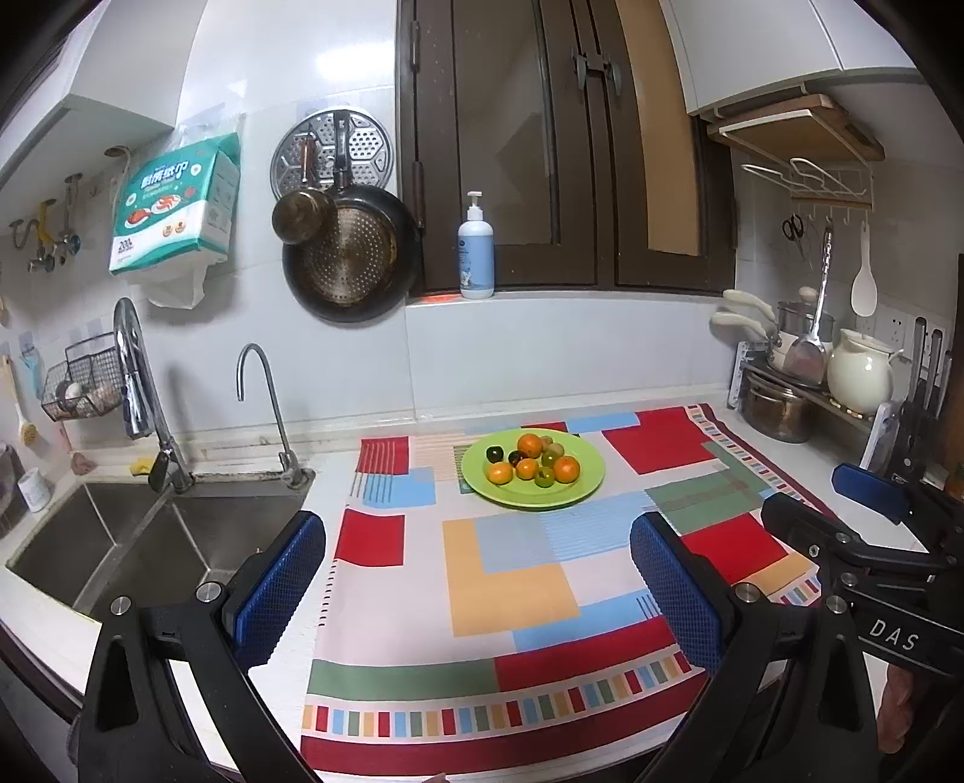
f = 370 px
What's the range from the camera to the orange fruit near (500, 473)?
roughly 529 mm
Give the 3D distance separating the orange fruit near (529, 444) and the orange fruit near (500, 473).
roughly 85 mm
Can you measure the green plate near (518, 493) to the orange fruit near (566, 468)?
roughly 79 mm
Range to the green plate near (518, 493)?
roughly 513 mm
